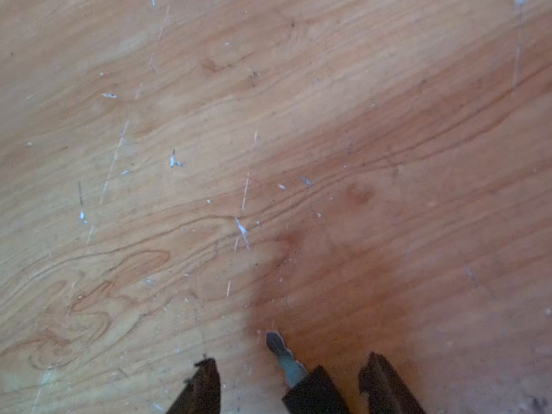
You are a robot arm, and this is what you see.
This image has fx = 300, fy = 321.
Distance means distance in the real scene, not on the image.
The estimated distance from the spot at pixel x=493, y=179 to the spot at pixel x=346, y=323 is 7 cm.
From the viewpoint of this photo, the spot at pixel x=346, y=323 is 11 cm away.
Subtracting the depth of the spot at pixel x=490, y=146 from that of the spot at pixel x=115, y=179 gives 5 cm.
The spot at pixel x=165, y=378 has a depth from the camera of 13 cm.
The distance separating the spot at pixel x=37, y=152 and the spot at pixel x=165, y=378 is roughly 12 cm.
